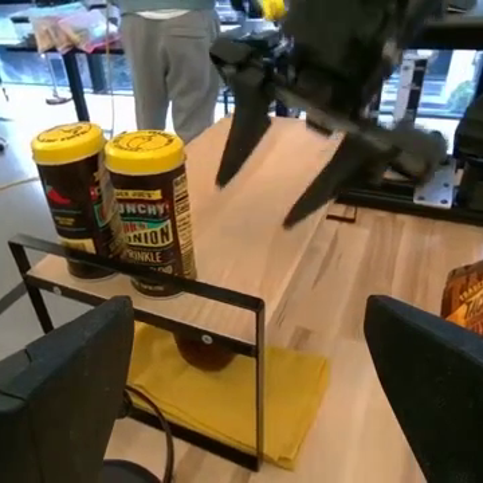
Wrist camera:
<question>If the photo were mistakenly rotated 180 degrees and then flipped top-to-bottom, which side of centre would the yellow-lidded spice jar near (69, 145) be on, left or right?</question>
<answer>right</answer>
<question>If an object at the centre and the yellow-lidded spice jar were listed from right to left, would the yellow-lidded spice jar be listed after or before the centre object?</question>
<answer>after</answer>
